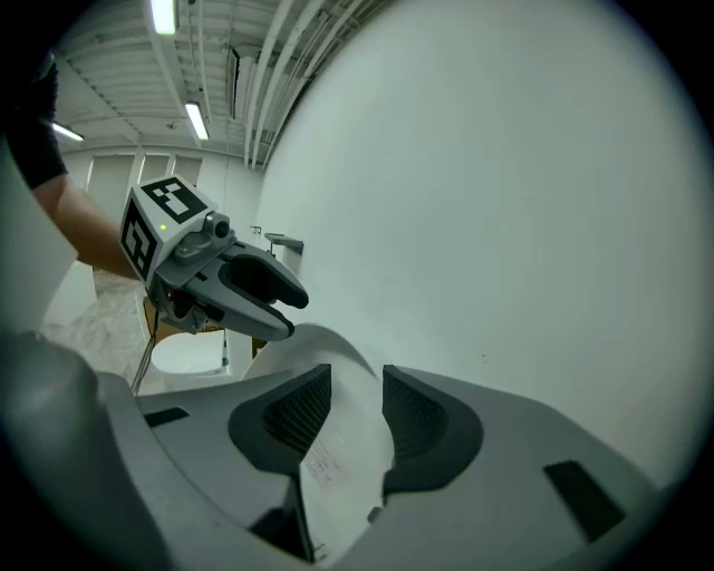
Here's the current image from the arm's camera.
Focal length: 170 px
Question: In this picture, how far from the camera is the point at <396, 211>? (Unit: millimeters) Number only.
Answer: 243

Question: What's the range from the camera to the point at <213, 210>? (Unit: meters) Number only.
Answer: 0.136

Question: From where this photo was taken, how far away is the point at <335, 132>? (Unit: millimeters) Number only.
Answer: 447

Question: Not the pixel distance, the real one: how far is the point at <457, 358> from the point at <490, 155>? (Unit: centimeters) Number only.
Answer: 22.9

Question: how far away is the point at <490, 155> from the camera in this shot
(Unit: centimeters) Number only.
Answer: 13.0

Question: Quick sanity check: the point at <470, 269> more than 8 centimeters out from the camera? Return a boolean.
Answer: true

